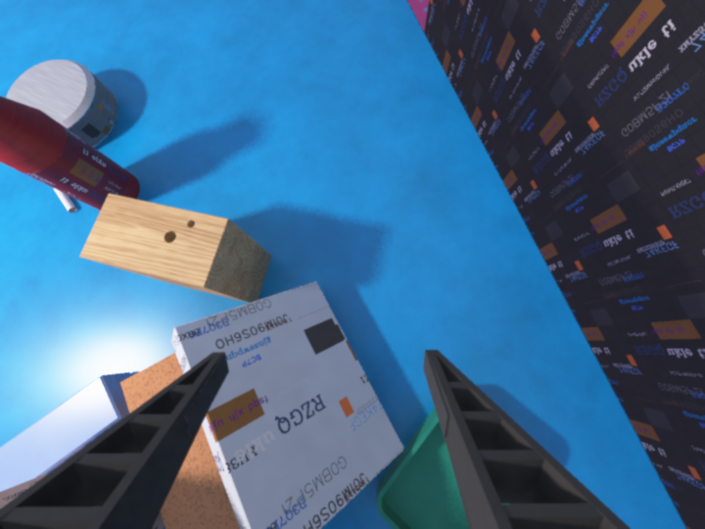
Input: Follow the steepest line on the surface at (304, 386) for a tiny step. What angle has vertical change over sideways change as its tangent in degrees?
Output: 38
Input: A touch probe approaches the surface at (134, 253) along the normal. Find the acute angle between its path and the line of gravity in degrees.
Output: 0
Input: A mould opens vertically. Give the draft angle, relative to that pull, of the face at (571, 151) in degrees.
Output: 0
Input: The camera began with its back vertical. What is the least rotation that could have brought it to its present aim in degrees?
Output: 75
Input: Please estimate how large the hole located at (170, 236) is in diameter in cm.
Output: 0.7
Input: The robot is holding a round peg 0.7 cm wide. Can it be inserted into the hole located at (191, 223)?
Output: no
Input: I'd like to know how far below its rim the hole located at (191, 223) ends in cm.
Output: 0.3
